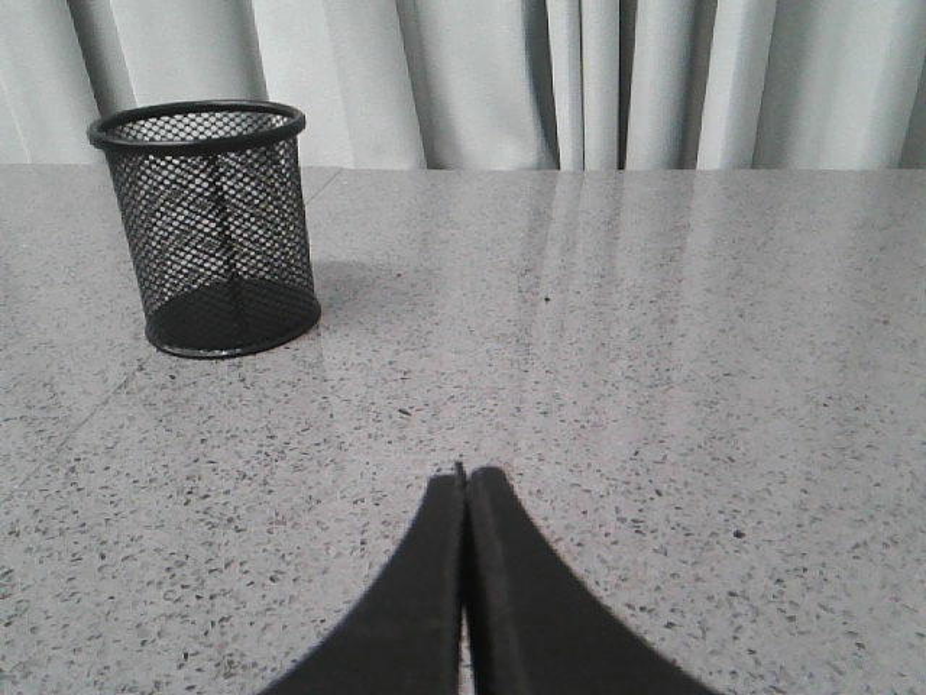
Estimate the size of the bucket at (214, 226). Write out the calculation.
True size ≈ 12.8 cm
Opposite edges: (194, 102), (214, 358)
Size in pixels = √((214 - 194)² + (358 - 102)²) = 257 px
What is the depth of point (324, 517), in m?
0.23
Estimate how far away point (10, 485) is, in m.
0.24
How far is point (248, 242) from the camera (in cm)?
30.9
